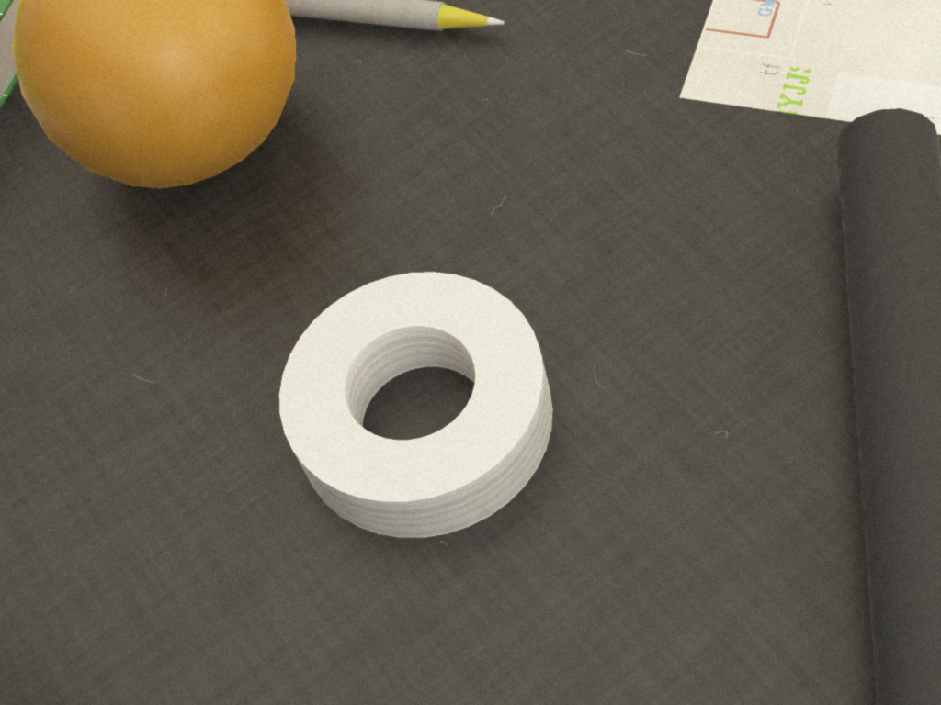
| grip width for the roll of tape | 6.3 centimeters |
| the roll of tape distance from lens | 35.1 centimeters |
